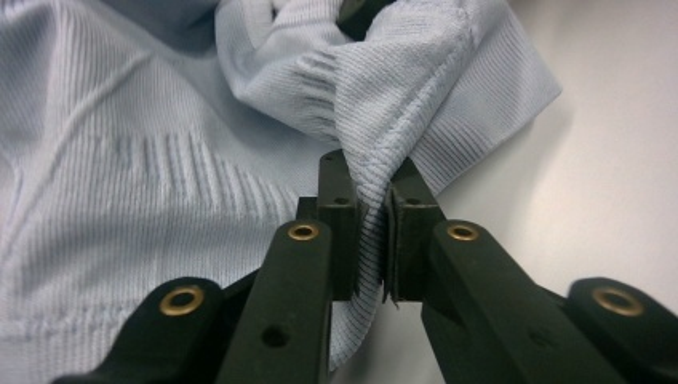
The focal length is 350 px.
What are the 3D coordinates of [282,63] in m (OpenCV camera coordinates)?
(-0.022, -0.049, 0.132)

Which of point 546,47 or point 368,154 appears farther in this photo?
point 546,47

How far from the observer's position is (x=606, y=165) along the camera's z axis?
0.132 m

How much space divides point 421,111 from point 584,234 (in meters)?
0.076

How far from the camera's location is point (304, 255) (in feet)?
0.228

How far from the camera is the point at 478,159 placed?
12.4 cm

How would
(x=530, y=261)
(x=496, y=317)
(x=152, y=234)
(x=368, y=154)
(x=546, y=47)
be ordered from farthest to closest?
(x=546, y=47)
(x=152, y=234)
(x=530, y=261)
(x=368, y=154)
(x=496, y=317)

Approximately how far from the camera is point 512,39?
0.449ft

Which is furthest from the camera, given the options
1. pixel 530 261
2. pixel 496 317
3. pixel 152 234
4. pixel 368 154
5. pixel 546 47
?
pixel 546 47

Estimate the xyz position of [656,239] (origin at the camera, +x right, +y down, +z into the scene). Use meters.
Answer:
(0.103, 0.015, 0.112)

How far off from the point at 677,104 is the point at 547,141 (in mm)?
53

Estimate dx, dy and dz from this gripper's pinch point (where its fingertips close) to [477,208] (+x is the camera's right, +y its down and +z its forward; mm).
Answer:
(42, 4, 18)

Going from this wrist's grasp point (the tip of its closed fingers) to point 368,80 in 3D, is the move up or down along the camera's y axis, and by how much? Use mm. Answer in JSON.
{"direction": "up", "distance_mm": 34}

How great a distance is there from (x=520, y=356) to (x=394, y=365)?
0.070 meters

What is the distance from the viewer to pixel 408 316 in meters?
0.112

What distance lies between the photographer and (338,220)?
3.31 inches

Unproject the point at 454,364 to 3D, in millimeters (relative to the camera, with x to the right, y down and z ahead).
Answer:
(23, 33, 67)

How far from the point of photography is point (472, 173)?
14.0 cm

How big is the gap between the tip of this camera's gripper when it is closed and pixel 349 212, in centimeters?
2.9

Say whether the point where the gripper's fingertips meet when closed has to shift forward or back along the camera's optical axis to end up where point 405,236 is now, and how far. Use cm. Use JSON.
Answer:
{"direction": "back", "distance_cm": 3.0}

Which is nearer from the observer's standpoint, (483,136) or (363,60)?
(363,60)

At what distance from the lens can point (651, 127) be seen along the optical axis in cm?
13.6

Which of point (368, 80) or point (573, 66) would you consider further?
point (573, 66)

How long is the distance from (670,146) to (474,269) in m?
0.123

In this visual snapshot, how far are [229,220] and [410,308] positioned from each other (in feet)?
0.281

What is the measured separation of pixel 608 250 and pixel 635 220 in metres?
0.017

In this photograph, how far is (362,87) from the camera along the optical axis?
10.0cm
